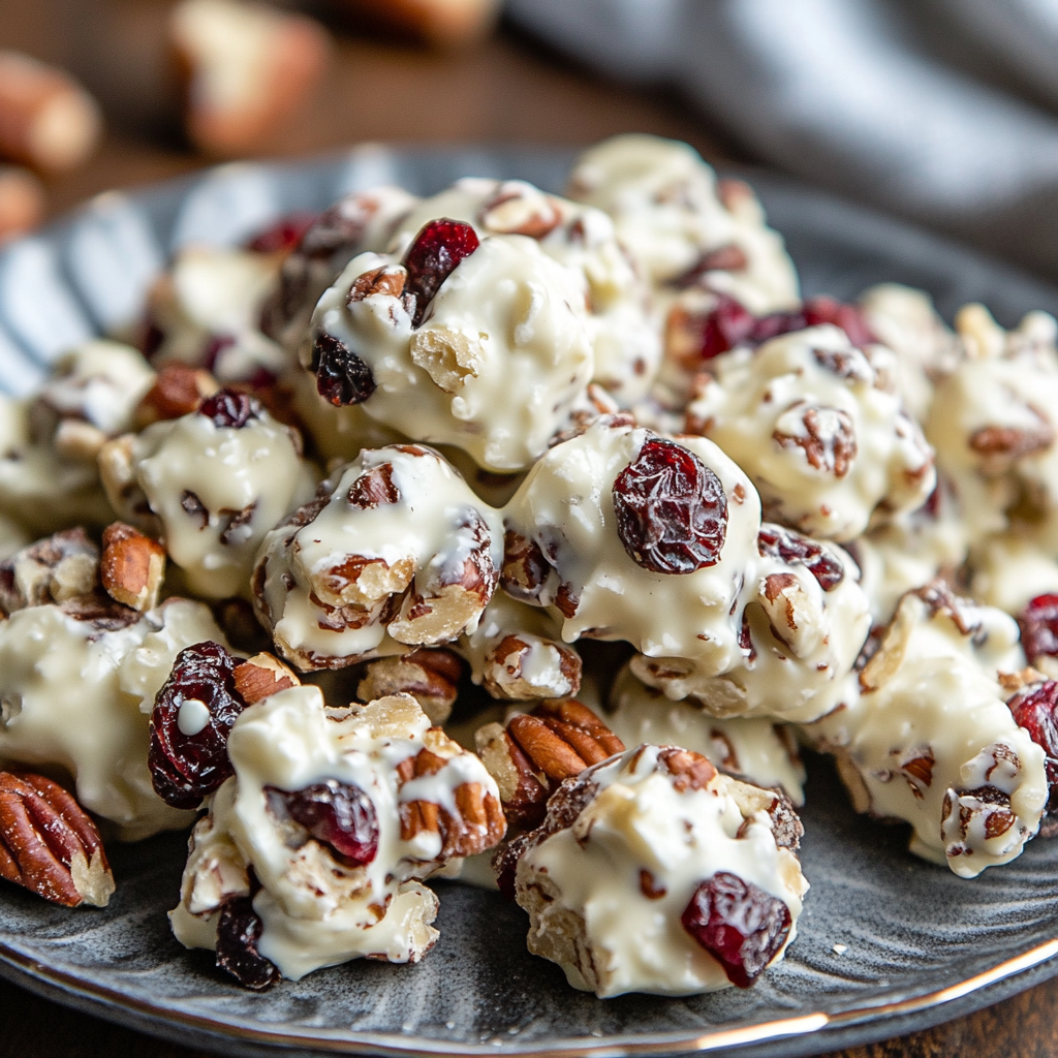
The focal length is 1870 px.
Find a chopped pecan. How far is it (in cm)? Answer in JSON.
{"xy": [415, 680], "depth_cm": 18.2}
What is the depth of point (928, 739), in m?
0.185
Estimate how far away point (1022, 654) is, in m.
0.198
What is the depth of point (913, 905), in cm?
18.5
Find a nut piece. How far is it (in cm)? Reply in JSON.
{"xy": [542, 753], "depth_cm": 18.1}
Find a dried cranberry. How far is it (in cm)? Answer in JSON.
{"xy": [204, 746], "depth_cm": 17.3}
